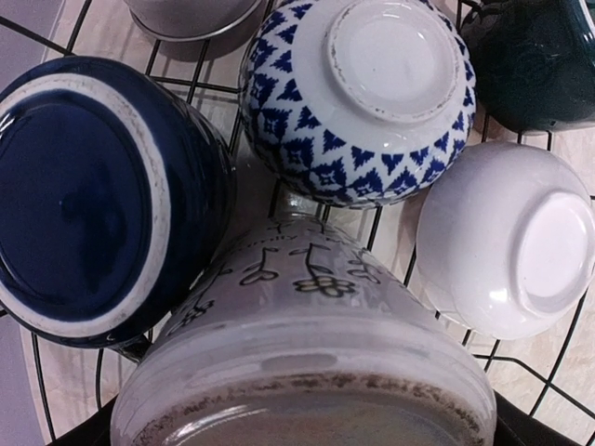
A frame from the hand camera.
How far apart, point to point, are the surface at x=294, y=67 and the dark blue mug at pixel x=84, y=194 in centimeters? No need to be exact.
8

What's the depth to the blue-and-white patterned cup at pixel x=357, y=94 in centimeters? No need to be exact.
10

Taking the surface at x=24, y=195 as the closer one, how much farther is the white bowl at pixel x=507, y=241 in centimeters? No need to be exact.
5

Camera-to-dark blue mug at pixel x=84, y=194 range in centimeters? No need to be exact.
7

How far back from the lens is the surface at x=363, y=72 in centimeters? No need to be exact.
10

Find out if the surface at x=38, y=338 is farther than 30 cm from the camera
No

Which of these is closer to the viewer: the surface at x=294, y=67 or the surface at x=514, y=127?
surface at x=294, y=67

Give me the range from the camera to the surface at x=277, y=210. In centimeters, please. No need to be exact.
18

